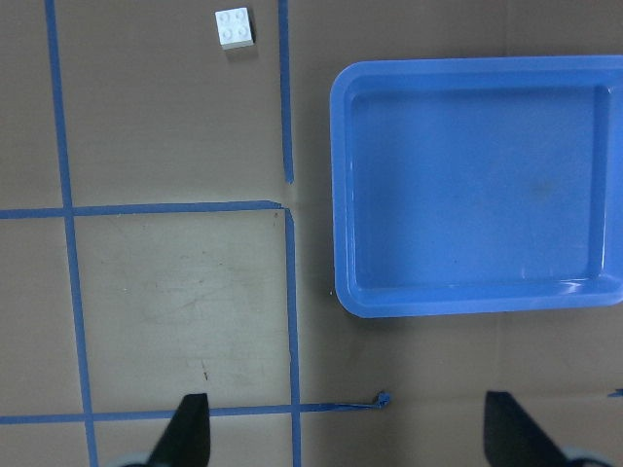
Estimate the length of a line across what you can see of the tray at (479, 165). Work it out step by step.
Actual size ≈ 25.7 cm
Opposite edges: (475, 58), (482, 311)
Apparent size = √((482 - 475)² + (311 - 58)²) = 253 px
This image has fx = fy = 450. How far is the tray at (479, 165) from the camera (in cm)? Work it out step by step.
Distance = focal length · actual size / apparent size = 450 · 25.7 / 253 = 45.7 cm
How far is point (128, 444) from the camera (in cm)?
52.9
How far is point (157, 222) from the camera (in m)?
0.496
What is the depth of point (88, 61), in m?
0.473
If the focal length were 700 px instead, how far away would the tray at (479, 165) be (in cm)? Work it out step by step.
Distance = focal length · actual size / apparent size = 700 · 25.7 / 253 = 71.1 cm
